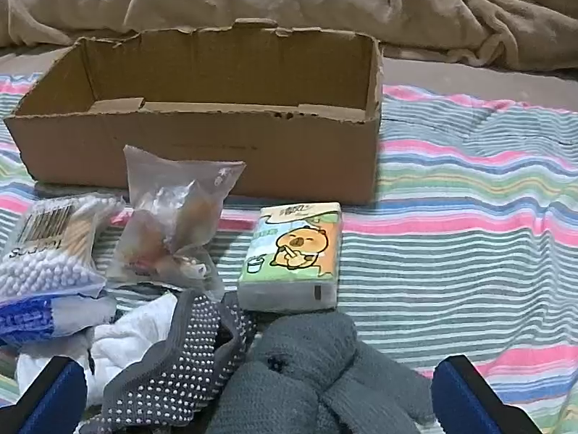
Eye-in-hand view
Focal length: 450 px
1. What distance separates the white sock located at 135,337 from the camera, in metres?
0.207 metres.
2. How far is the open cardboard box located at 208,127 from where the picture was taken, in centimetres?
24.8 centimetres.
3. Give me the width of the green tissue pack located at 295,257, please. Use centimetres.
4.5 centimetres.
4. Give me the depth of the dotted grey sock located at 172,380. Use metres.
0.153 metres.
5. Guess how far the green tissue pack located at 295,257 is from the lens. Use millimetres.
210 millimetres.
